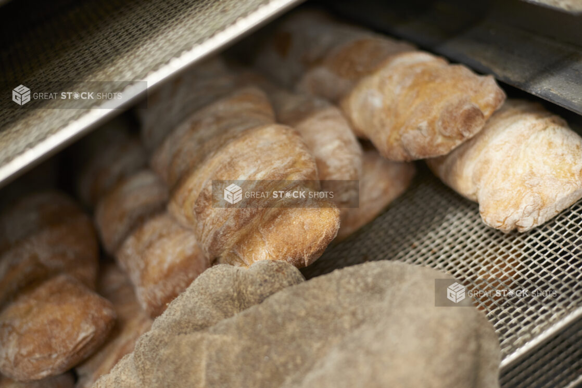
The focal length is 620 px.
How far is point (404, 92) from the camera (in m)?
0.52
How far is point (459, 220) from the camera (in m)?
0.52
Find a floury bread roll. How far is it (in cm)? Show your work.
Location: (383, 85)
Opposite edges: (271, 42), (482, 126)
Size in the image = sqrt((482 - 271)^2 + (126 - 42)^2) = 227 px
Actual size ≈ 20.0 cm
Depth = focal length * actual size / size in the image = 620 * 20.0 / 227 = 54.6 cm
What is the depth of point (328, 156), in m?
0.53
